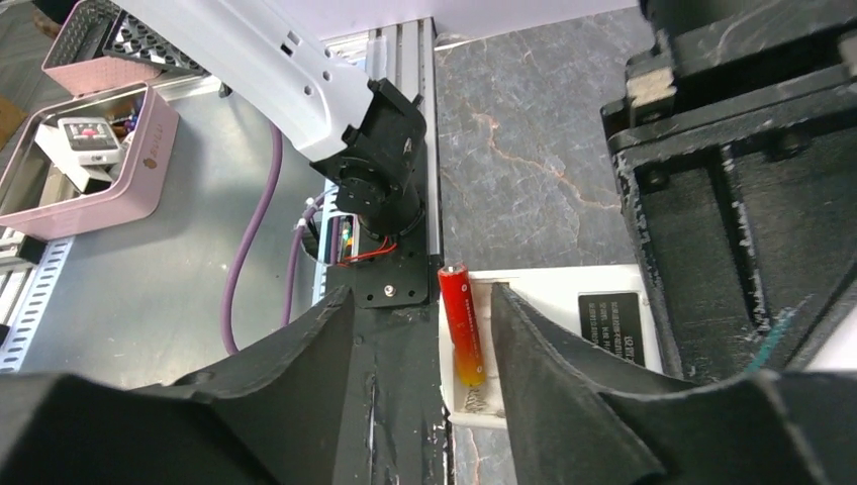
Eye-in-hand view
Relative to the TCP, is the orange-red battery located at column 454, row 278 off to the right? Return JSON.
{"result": true}
